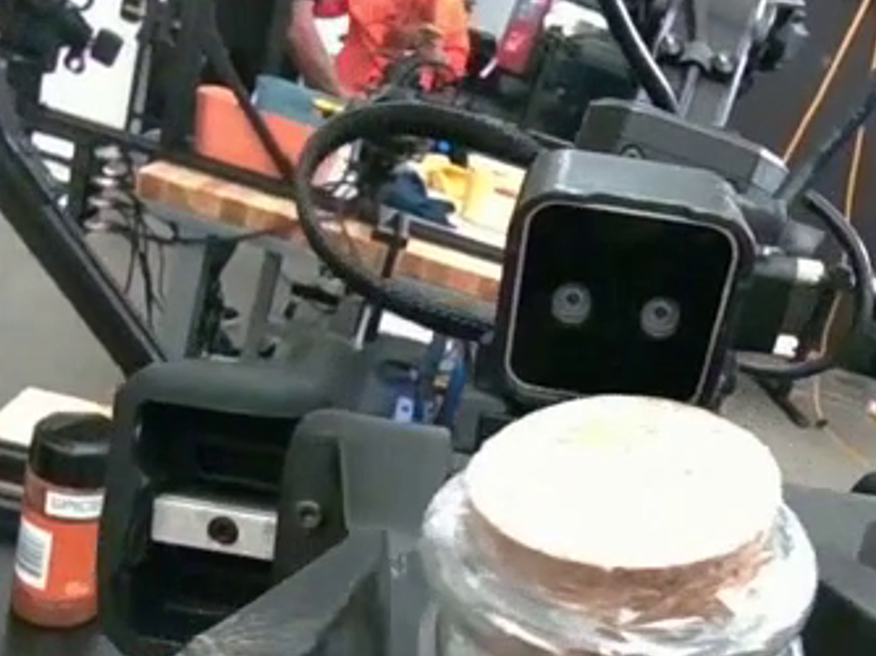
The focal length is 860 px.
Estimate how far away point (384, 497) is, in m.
0.148
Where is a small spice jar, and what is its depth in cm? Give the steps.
Position in the image: (53, 591)
Edges: (51, 626), (68, 411)
Span in the image = √((68 − 51)² + (626 − 411)²) = 216 px
Physical span ≈ 11.2 cm
Distance from the camera = focal length × physical span ÷ span in the image = 860 × 11.2 ÷ 216 = 44.6 cm
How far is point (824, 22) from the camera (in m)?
4.035
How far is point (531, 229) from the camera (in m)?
0.166
